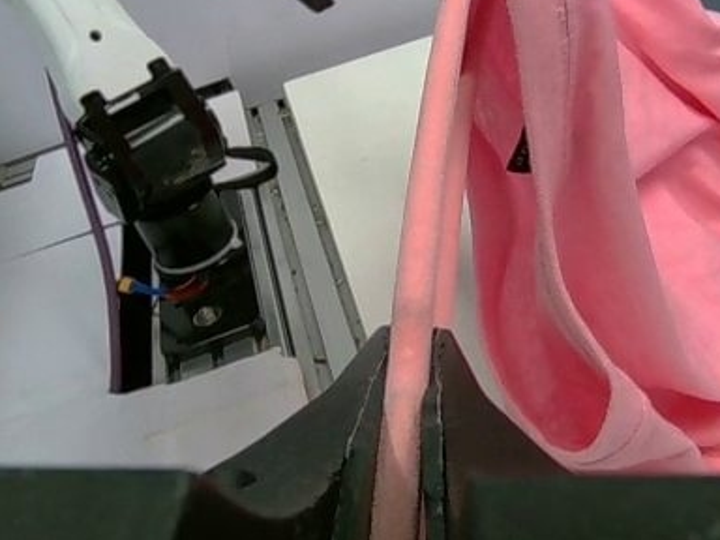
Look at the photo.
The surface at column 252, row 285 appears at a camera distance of 53.3 centimeters.
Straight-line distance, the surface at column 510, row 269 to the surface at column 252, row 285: 31.8 centimeters.
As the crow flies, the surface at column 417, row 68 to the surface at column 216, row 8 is 22.0 centimeters.
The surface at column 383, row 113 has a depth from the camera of 69.9 centimeters.
